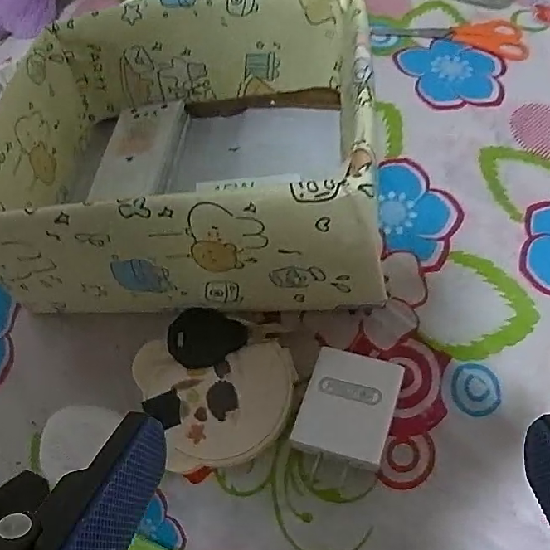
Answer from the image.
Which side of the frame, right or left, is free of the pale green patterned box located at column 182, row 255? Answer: Right
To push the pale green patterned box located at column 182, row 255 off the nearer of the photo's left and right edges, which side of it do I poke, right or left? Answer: Right
